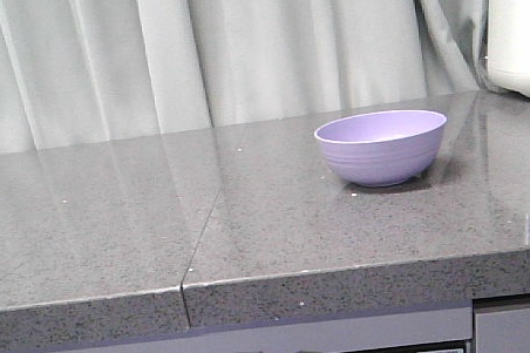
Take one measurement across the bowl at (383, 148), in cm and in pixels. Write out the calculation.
Actual span ≈ 11.4 cm
Edges: (320, 148), (437, 148)
Span in pixels = 437 - 320 = 117 px
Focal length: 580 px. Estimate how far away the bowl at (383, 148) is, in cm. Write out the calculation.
Depth = focal length * actual span / span in pixels = 580 * 11.4 / 117 = 56.5 cm
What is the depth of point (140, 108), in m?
1.038
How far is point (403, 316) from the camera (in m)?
0.472
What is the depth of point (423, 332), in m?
0.481
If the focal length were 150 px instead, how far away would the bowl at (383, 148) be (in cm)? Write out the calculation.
Depth = focal length * actual span / span in pixels = 150 * 11.4 / 117 = 14.6 cm
